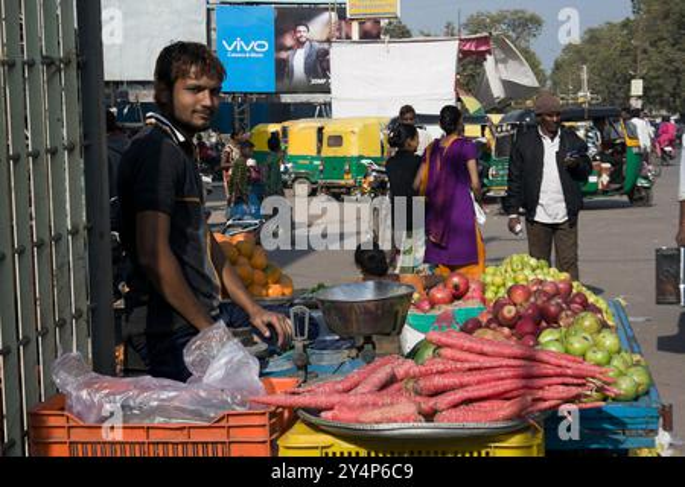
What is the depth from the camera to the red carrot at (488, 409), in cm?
370.3
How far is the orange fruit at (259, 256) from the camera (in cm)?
779.7
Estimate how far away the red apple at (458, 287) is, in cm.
709.4
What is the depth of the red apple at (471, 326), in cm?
578.1
